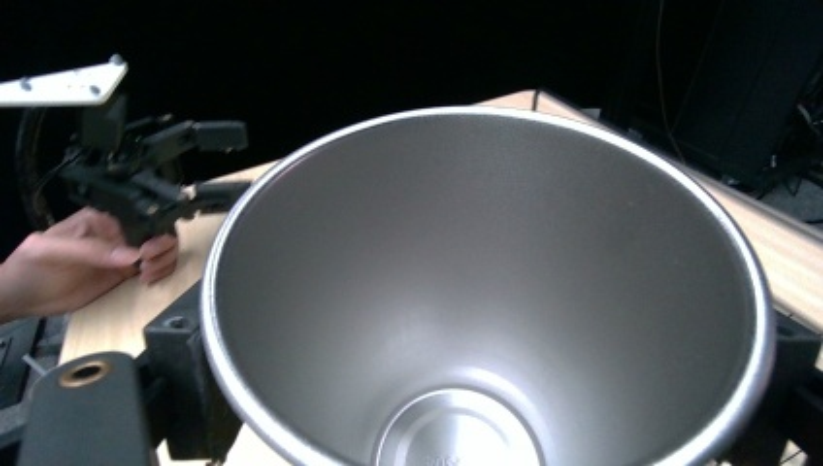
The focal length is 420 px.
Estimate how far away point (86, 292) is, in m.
0.352
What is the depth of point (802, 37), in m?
1.132
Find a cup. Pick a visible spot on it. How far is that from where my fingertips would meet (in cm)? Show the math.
Where the fingertips would meet: at (444, 257), depth ≈ 11.2 cm
Cup: at (486, 282), depth ≈ 10.1 cm
Ahead = object depth − fingertip depth = 10.1 − 11.2 = -1.1 cm
Right of the fingertips ≈ 0.9 cm
Down from the fingertips ≈ 0.5 cm
Total distance = √(ahead² + right² + down²) = √((-1.1)² + 0.9² + 0.5²) = 1.5 cm
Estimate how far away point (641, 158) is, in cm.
7.1
